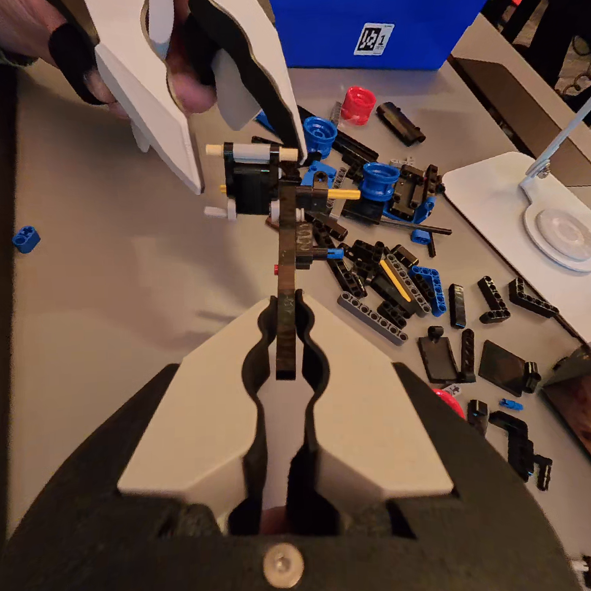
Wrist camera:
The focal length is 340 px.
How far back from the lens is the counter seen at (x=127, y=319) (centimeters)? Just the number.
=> 19.7
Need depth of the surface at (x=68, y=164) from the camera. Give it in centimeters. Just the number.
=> 24.8
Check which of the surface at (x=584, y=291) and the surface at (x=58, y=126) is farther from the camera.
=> surface at (x=584, y=291)
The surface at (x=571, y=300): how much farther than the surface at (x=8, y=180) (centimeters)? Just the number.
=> 8.5
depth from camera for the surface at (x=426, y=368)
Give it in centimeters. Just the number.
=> 23.0
